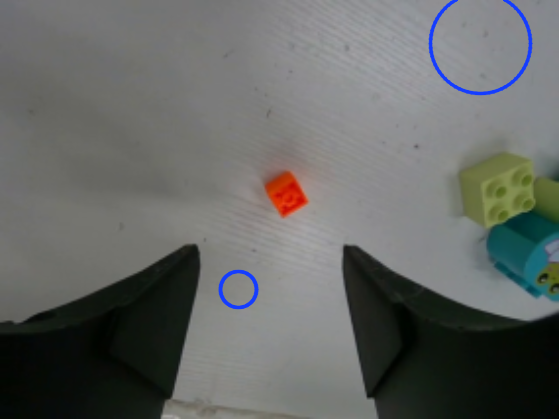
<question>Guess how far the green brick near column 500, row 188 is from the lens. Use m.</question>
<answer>It's about 0.188 meters away.</answer>
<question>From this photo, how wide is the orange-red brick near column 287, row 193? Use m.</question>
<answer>My estimate is 0.016 meters.</answer>
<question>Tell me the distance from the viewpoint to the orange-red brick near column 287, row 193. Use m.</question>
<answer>Its depth is about 0.173 meters.</answer>
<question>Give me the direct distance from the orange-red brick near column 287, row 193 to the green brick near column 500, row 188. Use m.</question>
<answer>Roughly 0.119 meters in a straight line.</answer>
